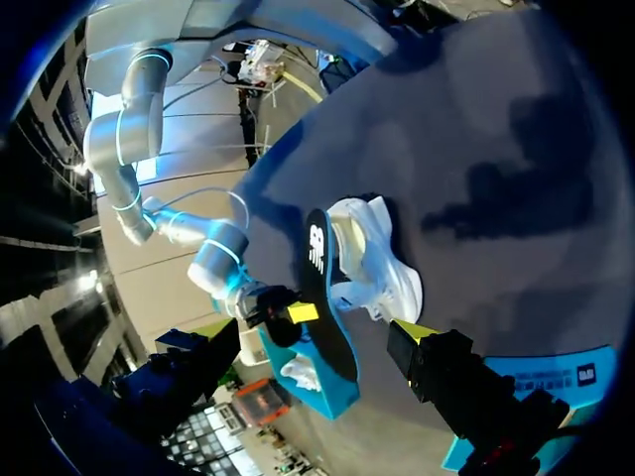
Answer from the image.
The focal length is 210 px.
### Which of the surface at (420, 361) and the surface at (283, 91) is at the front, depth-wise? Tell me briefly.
The surface at (420, 361), it seems.

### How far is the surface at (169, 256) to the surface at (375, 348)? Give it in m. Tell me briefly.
I'd say 2.17 m.

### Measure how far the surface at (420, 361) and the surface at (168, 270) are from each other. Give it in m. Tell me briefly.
The distance is about 2.40 m.

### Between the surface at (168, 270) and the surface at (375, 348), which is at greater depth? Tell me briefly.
The more distant is the surface at (168, 270).

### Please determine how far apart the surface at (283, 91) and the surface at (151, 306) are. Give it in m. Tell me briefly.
approx 2.65 m

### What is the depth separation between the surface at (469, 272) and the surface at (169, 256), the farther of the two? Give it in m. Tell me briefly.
by 1.55 m

